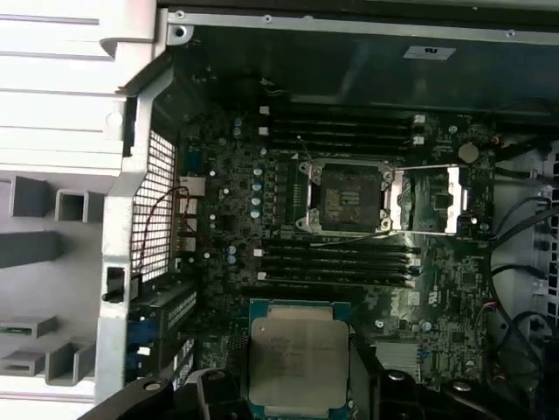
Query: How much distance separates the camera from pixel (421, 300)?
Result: 13.3 inches.
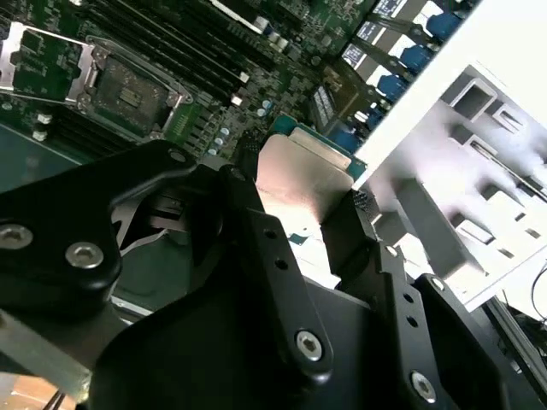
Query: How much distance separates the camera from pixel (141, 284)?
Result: 11.0 inches.
